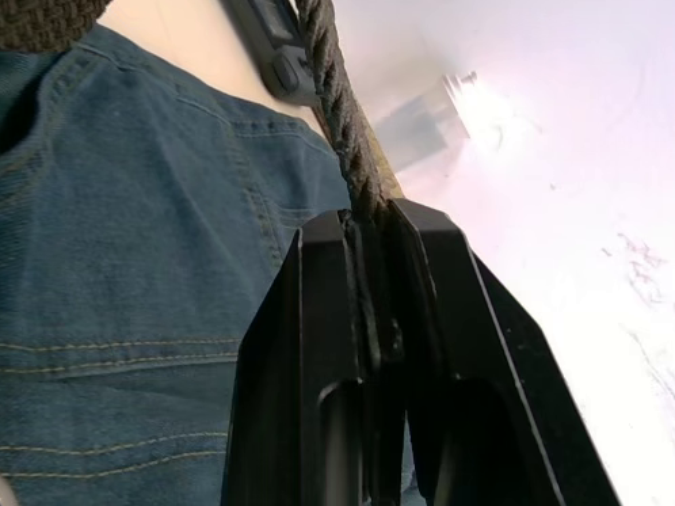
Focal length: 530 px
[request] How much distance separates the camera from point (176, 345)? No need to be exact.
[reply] 23 cm.
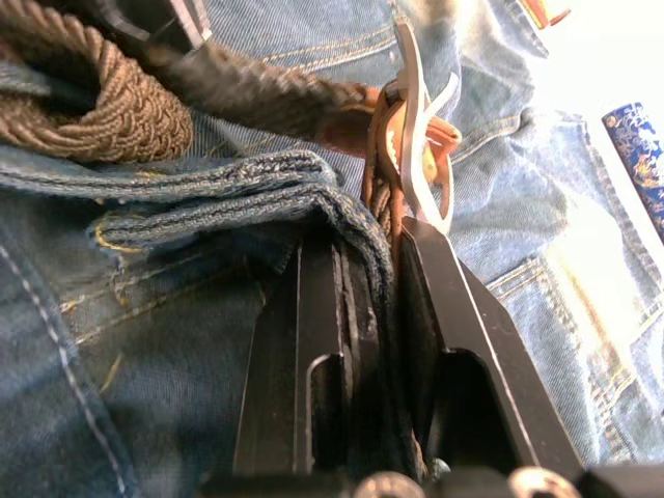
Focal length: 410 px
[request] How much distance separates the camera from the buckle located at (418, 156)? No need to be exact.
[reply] 8 cm.
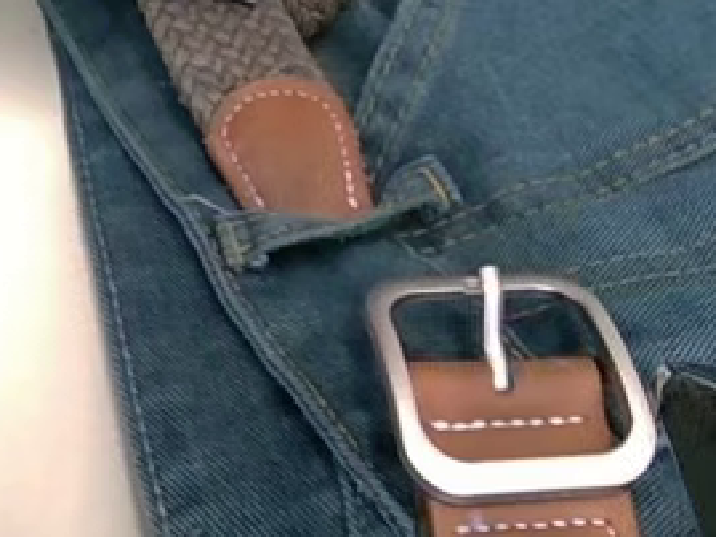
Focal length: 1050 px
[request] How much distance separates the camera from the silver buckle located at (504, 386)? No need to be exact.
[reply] 16 cm.
